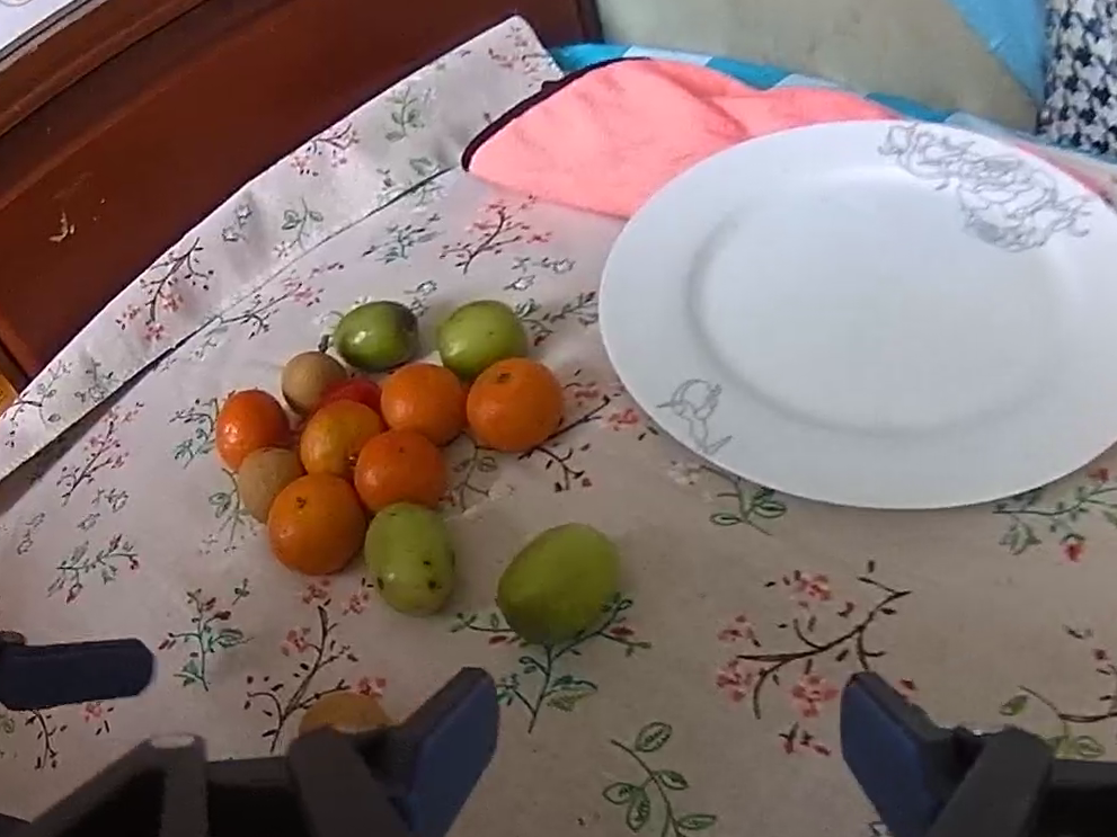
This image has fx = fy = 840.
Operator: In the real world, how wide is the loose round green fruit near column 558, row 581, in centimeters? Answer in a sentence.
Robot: The true width of the loose round green fruit near column 558, row 581 is 3.6 cm.
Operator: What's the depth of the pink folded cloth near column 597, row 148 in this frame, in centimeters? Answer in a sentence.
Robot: The estimated depth of the pink folded cloth near column 597, row 148 from the camera is 37.3 cm.
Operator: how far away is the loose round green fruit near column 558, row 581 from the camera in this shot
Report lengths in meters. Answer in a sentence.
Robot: Measured from the camera, the loose round green fruit near column 558, row 581 is 0.221 m away.
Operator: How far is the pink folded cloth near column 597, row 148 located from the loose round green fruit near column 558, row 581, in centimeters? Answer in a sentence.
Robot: Going straight from the pink folded cloth near column 597, row 148 to the loose round green fruit near column 558, row 581 covers 24.0 cm.
